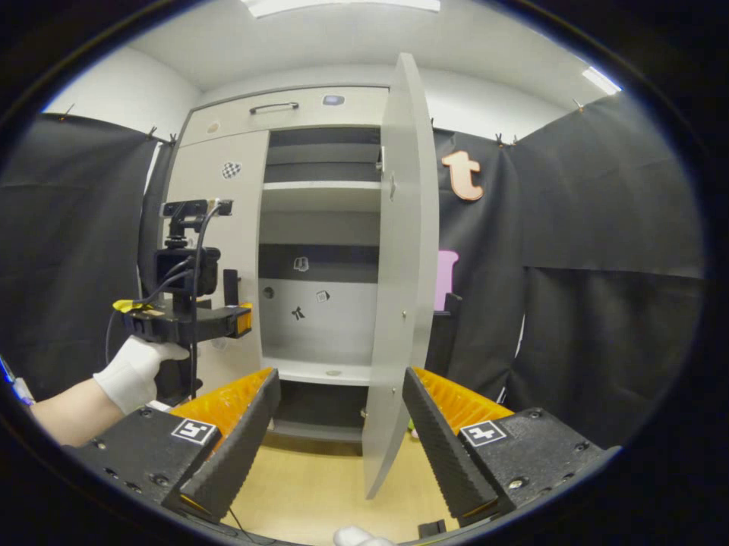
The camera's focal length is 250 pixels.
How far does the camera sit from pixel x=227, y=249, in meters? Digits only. 0.429
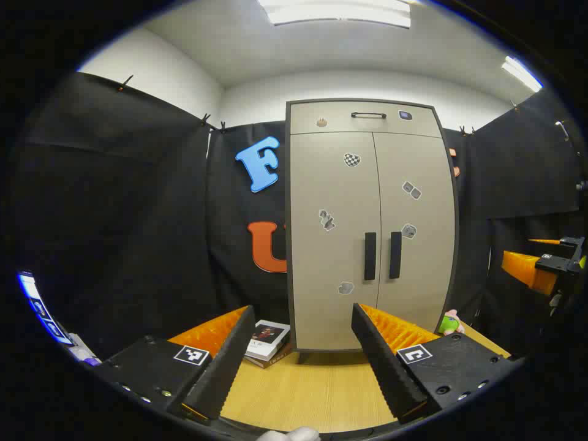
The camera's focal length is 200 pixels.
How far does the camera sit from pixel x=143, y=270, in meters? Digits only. 0.661
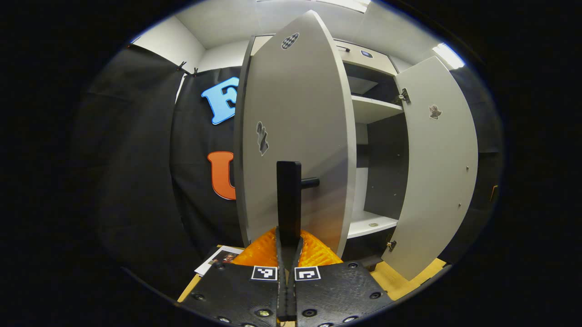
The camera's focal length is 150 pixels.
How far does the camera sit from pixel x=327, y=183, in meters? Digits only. 0.132
